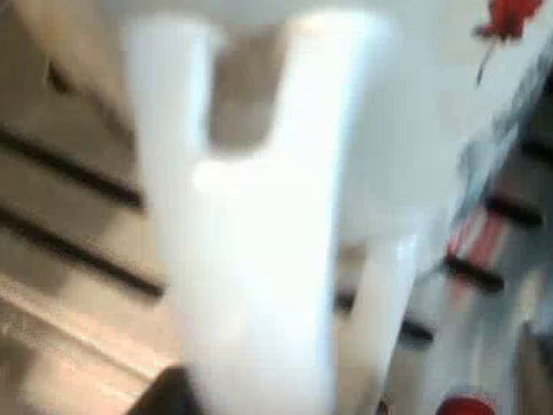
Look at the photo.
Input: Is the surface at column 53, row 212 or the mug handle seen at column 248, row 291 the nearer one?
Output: mug handle seen at column 248, row 291
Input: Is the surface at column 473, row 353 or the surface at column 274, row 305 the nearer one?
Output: surface at column 274, row 305
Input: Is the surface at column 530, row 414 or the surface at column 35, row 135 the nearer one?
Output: surface at column 530, row 414
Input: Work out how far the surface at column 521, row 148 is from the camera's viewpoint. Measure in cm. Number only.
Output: 19.8
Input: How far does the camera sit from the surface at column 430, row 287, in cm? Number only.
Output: 18.3
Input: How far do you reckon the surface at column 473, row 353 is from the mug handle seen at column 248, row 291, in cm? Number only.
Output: 8.0
